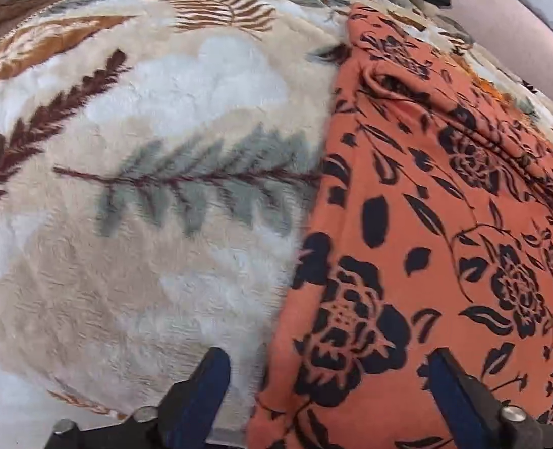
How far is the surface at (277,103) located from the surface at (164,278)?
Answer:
about 123 millimeters
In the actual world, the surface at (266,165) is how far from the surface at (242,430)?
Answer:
about 131 millimeters
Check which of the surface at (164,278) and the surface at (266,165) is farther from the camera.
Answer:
the surface at (266,165)
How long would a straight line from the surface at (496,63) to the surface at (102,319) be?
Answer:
about 782 millimeters
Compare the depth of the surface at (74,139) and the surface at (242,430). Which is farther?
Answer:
the surface at (74,139)
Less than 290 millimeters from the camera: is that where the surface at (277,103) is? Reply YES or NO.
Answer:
YES
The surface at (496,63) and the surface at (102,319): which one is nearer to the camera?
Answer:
the surface at (102,319)
